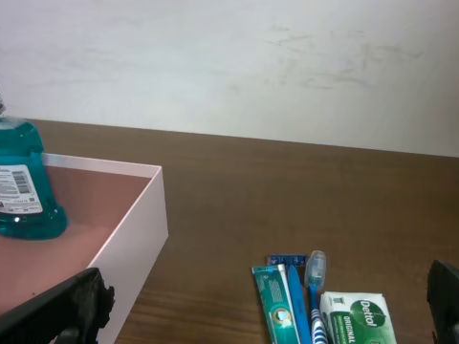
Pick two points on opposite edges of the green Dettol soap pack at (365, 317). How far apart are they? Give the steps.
Real span ≈ 5.2 cm
Edges: (323, 317), (389, 317)
Span in the image = 389 - 323 = 66 px
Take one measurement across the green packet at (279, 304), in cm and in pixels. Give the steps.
Real span ≈ 2.4 cm
Edges: (263, 308), (290, 302)
Span in the image = √((290 - 263)² + (308 - 302)²) = 28 px
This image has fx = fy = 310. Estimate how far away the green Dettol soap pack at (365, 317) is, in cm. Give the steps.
Distance from the camera = focal length × real span / span in the image = 310 × 5.2 / 66 = 24.4 cm
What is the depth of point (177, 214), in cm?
39.9
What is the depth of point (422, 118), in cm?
59.9
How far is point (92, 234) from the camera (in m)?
0.351
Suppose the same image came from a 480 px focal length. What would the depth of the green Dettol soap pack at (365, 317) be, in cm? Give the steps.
Distance from the camera = focal length × real span / span in the image = 480 × 5.2 / 66 = 37.8 cm
